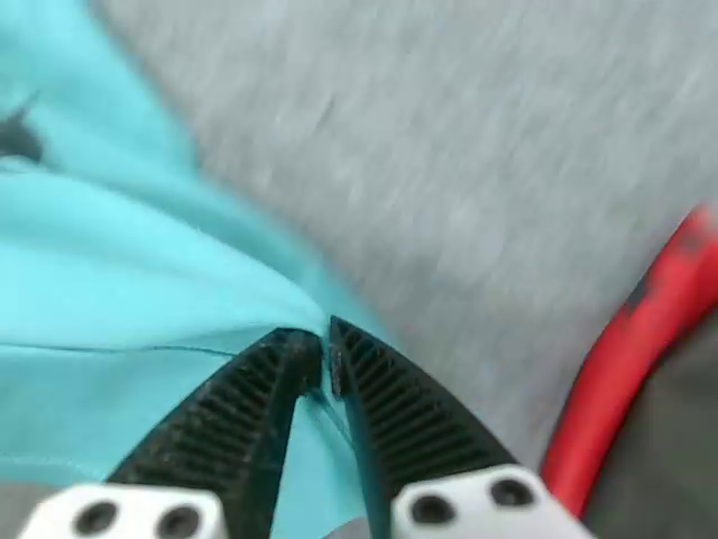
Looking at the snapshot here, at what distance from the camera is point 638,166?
0.695 feet

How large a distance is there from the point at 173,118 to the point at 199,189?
1.33 inches

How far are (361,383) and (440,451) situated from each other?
2.5 cm

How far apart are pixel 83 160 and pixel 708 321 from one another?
24.0 centimetres

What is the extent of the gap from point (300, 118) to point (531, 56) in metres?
0.096

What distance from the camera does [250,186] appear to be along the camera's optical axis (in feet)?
0.645

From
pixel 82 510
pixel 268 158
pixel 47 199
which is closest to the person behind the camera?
pixel 82 510

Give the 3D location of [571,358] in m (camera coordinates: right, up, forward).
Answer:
(0.091, -0.039, 0.213)

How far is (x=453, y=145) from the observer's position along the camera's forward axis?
0.668 feet

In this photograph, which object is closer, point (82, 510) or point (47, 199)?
point (82, 510)

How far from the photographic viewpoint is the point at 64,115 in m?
0.178

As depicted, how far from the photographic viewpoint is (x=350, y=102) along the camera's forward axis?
0.199 metres

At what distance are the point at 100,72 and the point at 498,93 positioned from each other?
0.149 m

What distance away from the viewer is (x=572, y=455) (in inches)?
7.61

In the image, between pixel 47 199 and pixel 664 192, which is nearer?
pixel 47 199

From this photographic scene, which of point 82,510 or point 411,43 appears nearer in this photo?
point 82,510

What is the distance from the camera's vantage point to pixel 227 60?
0.194 m

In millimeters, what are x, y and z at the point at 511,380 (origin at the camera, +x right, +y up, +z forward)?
(65, -48, 211)

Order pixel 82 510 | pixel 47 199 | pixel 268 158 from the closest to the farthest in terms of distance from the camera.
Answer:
1. pixel 82 510
2. pixel 47 199
3. pixel 268 158

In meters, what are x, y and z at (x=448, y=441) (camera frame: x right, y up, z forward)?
(0.017, -0.031, 0.090)

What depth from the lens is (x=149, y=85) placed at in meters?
0.190

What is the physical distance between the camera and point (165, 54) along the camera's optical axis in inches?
7.52

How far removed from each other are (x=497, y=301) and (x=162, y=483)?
0.157 metres
